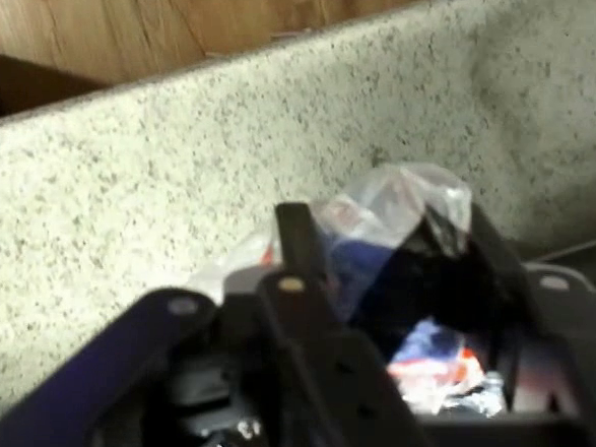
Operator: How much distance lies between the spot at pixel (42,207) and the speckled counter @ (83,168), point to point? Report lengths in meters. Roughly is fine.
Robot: 0.05
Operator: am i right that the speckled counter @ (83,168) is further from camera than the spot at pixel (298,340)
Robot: Yes
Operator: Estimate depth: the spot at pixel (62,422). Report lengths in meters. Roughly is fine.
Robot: 0.09
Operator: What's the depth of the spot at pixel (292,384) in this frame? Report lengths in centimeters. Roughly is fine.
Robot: 10
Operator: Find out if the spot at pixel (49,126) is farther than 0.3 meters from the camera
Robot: Yes
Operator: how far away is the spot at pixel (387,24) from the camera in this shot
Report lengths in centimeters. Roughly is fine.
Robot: 61
